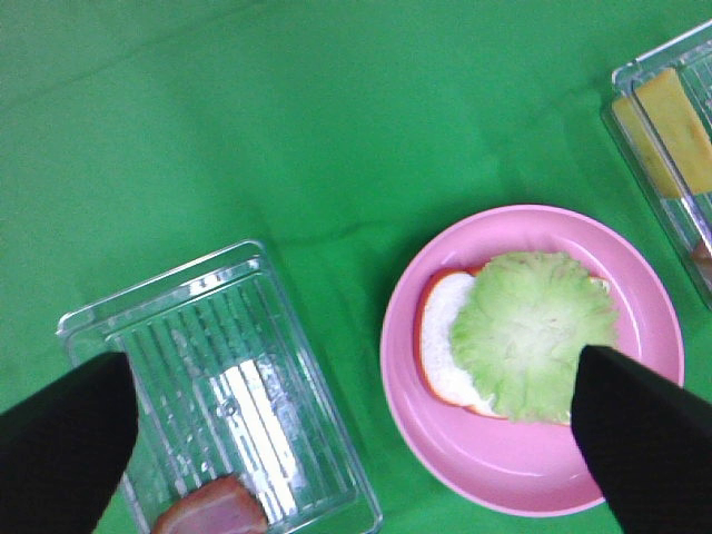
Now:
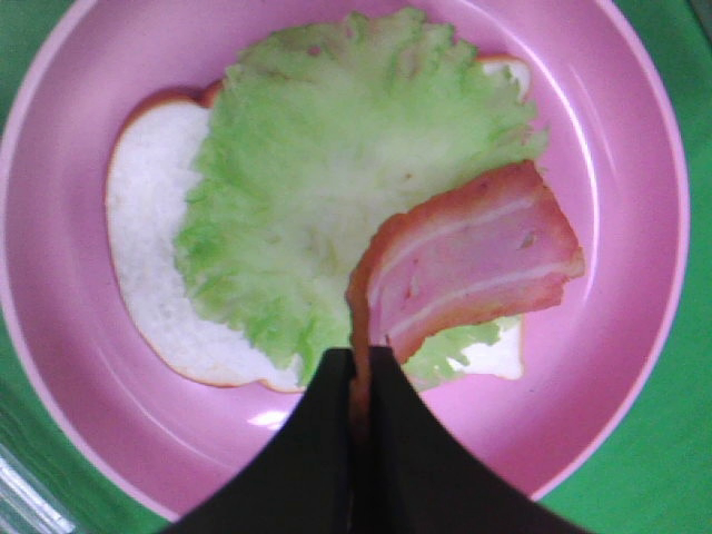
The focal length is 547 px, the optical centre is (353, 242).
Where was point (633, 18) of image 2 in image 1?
[658, 269]
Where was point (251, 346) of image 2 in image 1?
[473, 385]
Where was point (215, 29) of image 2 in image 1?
[478, 246]
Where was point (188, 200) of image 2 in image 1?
[458, 312]
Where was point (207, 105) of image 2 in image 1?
[474, 275]
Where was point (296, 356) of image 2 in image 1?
[493, 395]
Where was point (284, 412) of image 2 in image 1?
[472, 432]
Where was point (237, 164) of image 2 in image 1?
[483, 301]
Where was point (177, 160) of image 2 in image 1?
[457, 295]
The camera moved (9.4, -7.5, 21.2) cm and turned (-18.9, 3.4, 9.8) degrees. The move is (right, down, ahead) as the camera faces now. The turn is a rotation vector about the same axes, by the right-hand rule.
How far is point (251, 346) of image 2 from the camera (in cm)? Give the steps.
Match in image 1: (473, 385)
Lens distortion: small
With the camera's turn undone = (473, 385) rotated by (18.9, -3.4, -9.8) degrees = (443, 183)
Parallax in x = 443 - 251 = 192 px
Pixels from centre = 443 - 353 = 90 px
Depth = (focal length * move right - pixels from centre * move ahead) / parallax = (547 * 9.4 - 90 * 21.2) / 192 = (5141.8 - 1908) / 192 = 3233.8 / 192 = 16.8 cm
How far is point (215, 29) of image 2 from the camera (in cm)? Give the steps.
Match in image 1: (478, 246)
Lens distortion: small
With the camera's turn undone = (478, 246) rotated by (18.9, -3.4, -9.8) degrees = (433, 41)
Parallax in x = 433 - 215 = 218 px
Pixels from centre = 433 - 353 = 80 px
Depth = (focal length * move right - pixels from centre * move ahead) / parallax = (547 * 9.4 - 80 * 21.2) / 218 = (5141.8 - 1696) / 218 = 3445.8 / 218 = 15.8 cm
